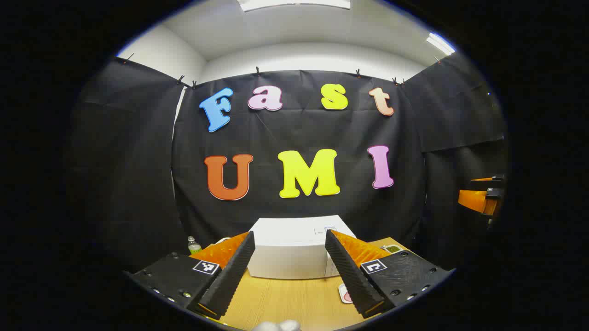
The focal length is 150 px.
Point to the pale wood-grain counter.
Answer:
(285, 299)

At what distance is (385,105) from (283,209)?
1.025 meters

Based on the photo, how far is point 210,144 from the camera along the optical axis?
0.761 metres

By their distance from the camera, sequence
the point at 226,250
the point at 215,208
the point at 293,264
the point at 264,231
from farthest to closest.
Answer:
the point at 215,208
the point at 264,231
the point at 293,264
the point at 226,250

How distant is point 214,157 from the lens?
750mm

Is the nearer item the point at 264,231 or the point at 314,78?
the point at 264,231

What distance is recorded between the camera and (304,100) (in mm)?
799

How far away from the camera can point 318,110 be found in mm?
797

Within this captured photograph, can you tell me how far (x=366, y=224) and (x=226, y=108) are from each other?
115.7 cm

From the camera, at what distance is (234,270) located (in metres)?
0.074

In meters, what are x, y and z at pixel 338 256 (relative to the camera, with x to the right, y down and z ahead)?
(0.038, 0.085, 0.098)

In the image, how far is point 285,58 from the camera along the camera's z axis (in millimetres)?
823

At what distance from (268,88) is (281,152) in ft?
1.584

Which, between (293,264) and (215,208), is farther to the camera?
(215,208)

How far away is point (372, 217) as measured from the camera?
0.726 meters

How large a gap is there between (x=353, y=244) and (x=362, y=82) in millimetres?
1159

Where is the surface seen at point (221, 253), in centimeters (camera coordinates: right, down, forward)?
(-5.8, 7.8, 9.0)

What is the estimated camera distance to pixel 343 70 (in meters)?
0.825
